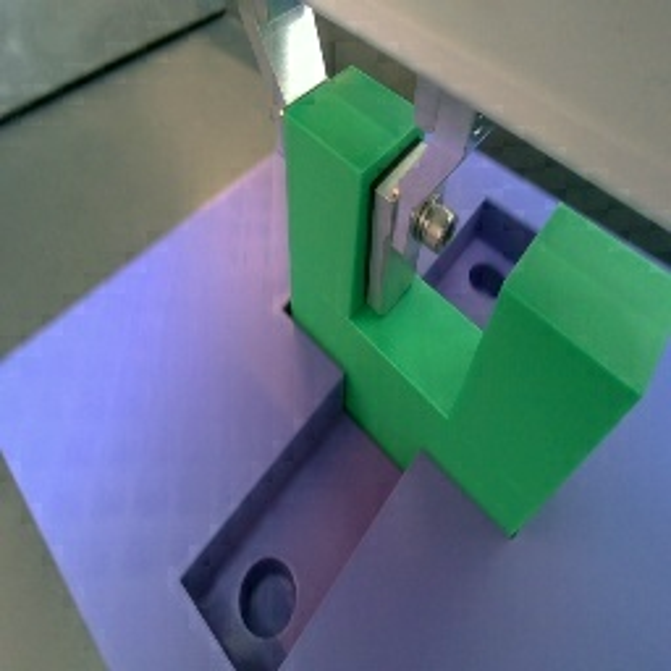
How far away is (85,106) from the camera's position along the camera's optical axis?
1.091 feet

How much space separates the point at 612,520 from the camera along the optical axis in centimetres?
13.0

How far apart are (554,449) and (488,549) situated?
38 mm

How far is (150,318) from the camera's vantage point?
0.164m

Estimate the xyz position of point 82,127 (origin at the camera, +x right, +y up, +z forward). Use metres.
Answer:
(-0.193, 0.123, 0.319)

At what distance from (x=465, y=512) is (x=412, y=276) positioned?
2.46 inches

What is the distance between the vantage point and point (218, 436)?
14.1cm

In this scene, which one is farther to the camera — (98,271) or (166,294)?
(98,271)

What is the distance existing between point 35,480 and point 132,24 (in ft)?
1.153

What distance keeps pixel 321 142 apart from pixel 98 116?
0.975 feet

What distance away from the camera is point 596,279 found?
0.092 metres

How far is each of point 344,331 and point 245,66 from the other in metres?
0.298

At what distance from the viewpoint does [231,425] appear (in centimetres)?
14.3

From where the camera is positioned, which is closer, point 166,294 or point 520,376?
point 520,376

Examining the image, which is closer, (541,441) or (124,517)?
(541,441)

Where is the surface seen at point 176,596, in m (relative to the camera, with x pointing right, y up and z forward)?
(-0.044, -0.057, 0.117)

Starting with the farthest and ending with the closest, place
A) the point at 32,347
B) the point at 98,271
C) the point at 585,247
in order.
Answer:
the point at 98,271 > the point at 32,347 > the point at 585,247

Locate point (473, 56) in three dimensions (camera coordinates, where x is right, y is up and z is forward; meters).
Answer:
(0.024, 0.035, 0.068)

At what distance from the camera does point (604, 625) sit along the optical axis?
0.116 m

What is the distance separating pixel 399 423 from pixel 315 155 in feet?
0.243

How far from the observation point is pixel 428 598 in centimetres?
11.9

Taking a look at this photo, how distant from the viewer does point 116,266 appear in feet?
0.824

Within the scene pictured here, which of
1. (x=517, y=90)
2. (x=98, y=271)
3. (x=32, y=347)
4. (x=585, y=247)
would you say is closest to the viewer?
(x=517, y=90)
